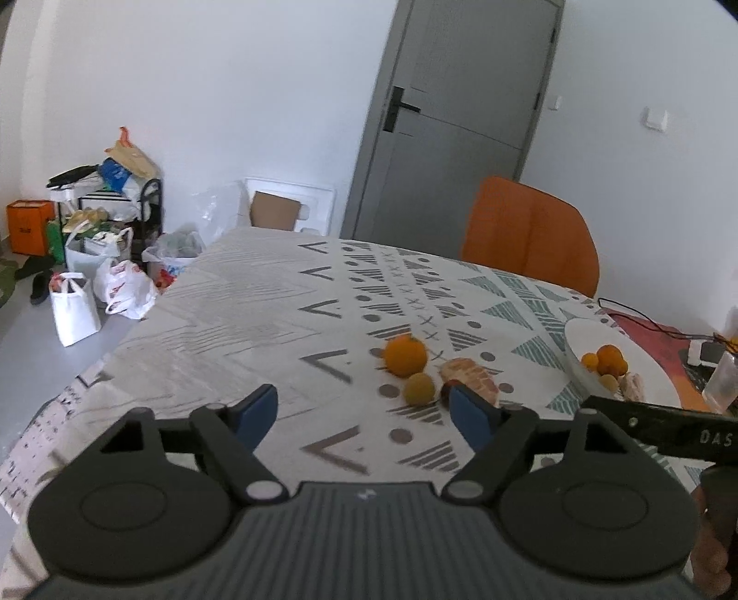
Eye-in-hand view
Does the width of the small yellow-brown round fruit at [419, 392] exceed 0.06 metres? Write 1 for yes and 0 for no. 0
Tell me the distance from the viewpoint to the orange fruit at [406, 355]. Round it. 29 centimetres
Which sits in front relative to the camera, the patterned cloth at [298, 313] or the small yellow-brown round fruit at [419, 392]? the small yellow-brown round fruit
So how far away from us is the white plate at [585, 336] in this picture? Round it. 40 centimetres
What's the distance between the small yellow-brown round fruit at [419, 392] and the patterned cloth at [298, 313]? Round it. 15 centimetres
